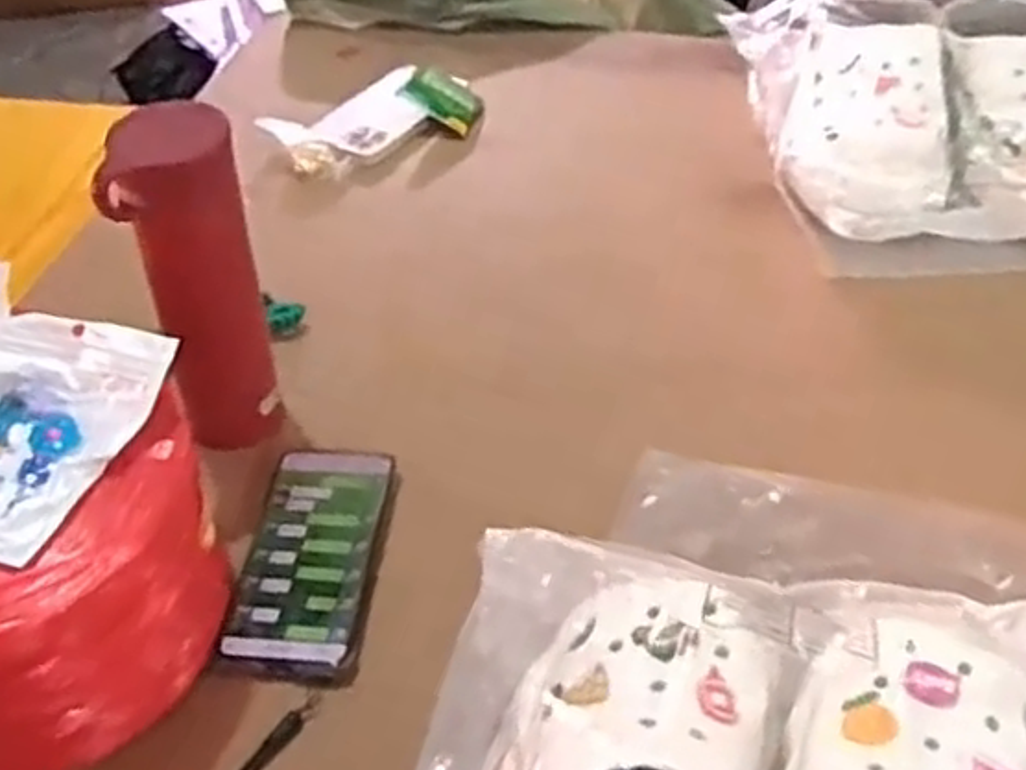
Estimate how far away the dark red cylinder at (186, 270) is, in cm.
69.3
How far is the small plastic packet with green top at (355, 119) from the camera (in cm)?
104.0
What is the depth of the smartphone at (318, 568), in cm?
68.9
